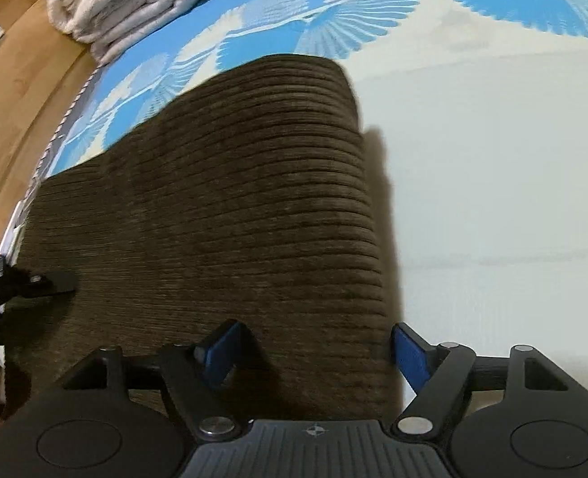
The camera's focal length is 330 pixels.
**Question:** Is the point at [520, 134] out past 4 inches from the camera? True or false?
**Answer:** true

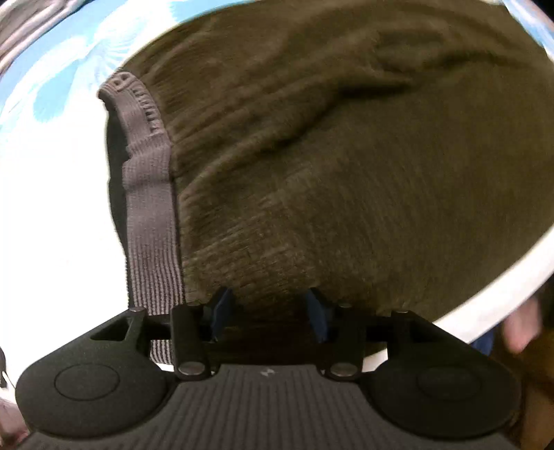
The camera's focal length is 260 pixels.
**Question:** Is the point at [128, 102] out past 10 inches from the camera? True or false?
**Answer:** false

